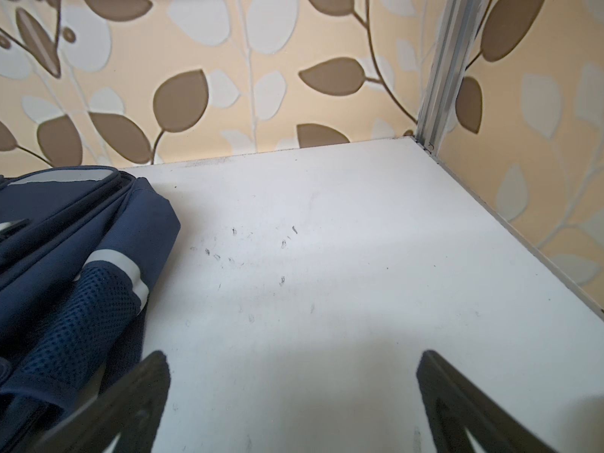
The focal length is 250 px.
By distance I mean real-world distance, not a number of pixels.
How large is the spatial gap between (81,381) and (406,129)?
0.55 meters

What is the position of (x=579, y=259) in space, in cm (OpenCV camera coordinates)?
(24.8, 2.8, 24.2)

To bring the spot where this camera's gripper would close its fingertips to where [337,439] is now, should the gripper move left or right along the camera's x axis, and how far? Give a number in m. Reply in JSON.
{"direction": "right", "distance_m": 0.026}

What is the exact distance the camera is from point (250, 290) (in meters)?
0.24

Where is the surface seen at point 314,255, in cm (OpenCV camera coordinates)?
(1.3, 2.8, 26.7)

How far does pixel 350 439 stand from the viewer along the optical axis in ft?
0.52

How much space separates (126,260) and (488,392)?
269 mm

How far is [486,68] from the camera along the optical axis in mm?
343

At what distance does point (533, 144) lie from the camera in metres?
0.28

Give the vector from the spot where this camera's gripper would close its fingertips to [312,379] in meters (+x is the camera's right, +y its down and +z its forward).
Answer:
(0.012, 0.052, 0.086)

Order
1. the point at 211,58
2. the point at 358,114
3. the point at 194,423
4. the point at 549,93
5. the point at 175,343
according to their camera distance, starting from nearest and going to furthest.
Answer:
the point at 194,423
the point at 175,343
the point at 549,93
the point at 211,58
the point at 358,114

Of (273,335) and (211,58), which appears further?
(211,58)

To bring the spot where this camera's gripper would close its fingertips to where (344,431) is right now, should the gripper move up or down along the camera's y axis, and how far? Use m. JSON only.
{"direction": "down", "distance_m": 0.069}

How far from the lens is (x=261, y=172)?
1.323ft

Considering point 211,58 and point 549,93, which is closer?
point 549,93

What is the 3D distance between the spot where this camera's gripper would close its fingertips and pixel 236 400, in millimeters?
107

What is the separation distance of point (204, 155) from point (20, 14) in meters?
0.28

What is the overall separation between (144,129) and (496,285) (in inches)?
20.73

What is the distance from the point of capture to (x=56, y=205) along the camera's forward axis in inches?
8.16

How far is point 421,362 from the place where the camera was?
3.84 inches

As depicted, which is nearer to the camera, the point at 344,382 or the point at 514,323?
the point at 344,382

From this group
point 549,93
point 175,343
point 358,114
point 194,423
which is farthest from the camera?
point 358,114

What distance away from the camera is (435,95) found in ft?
1.39

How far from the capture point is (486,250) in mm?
271

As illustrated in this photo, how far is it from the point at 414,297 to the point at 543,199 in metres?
0.17

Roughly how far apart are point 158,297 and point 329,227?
7.48 inches

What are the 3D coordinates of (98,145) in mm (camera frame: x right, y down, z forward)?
(-356, -132, 421)
